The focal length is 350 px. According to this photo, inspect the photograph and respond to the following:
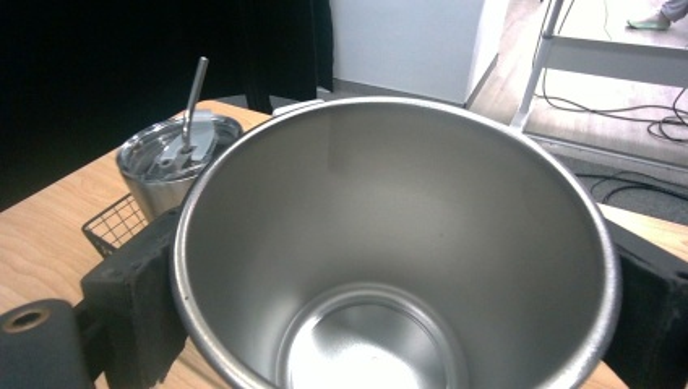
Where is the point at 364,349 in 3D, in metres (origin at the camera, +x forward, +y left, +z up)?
(0.103, -0.006, -0.046)

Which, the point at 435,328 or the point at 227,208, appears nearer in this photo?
the point at 227,208

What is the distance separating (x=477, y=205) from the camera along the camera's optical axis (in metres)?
0.095

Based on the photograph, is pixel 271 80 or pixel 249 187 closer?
pixel 249 187

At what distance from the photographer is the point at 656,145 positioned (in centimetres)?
161.1

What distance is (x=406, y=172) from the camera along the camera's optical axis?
0.102 meters

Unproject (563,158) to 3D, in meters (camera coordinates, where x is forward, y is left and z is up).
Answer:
(1.631, -1.026, 0.167)

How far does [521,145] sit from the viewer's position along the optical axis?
8.3cm

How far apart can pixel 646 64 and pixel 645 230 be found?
63.71 inches

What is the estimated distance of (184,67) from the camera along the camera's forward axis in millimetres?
1308

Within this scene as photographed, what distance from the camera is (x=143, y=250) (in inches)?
2.56

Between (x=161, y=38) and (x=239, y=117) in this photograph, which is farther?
(x=161, y=38)

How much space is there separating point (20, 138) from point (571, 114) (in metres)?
2.275

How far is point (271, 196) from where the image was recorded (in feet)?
0.309

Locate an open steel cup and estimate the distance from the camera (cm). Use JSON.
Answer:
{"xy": [390, 250], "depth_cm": 11.3}

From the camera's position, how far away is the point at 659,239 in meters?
0.377

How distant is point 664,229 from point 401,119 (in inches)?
17.80
